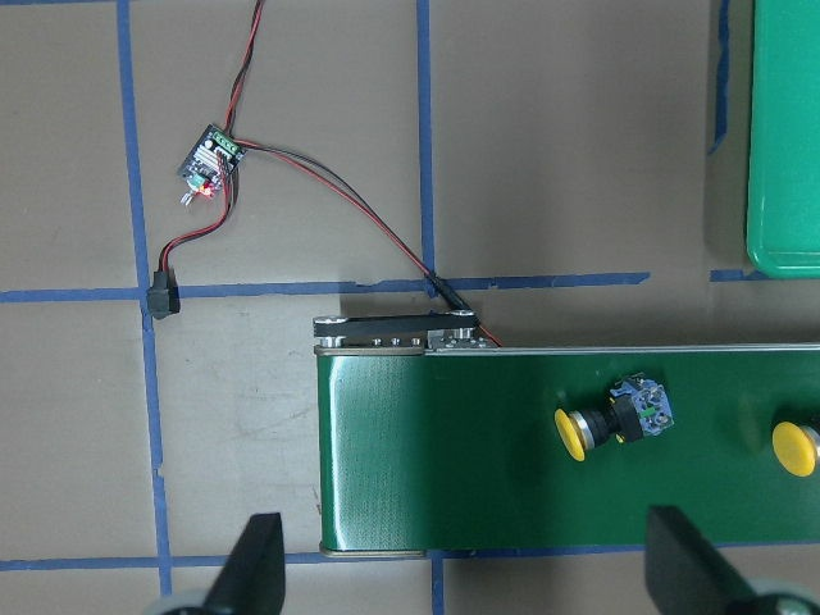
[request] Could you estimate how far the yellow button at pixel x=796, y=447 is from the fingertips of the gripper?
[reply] 380 millimetres
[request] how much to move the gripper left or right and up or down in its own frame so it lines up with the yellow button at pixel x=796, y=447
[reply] right: 263 millimetres, then down: 73 millimetres
